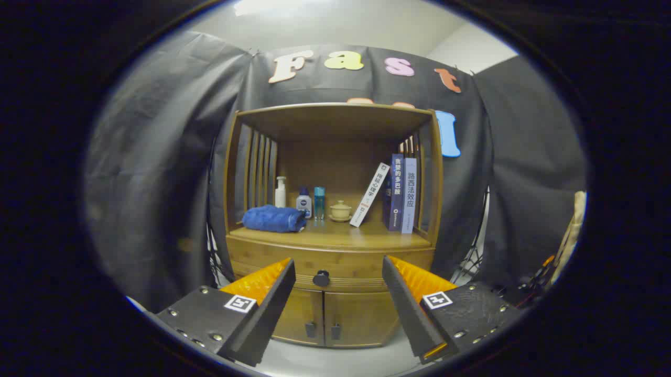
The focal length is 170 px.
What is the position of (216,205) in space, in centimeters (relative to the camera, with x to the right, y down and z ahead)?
(-60.6, 5.4, 68.9)

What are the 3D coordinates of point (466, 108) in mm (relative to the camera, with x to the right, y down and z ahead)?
(781, -609, 699)

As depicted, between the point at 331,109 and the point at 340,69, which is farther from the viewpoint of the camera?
the point at 340,69

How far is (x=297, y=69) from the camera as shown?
0.715m

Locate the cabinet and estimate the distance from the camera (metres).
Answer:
(331, 313), 0.362 metres

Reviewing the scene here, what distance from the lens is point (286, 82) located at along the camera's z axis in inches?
28.53

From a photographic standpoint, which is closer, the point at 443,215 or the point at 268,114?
the point at 268,114

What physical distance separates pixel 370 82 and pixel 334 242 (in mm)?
892

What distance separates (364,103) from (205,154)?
78.7 centimetres

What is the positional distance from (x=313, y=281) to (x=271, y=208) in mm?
296

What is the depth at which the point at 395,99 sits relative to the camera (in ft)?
2.342

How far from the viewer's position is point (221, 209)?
2.274 feet

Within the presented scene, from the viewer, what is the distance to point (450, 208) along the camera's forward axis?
755mm

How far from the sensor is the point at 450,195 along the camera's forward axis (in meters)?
0.748

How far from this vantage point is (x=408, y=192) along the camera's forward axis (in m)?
0.466

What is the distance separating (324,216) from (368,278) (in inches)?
14.89

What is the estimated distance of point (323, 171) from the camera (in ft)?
2.372

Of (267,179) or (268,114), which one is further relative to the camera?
(267,179)
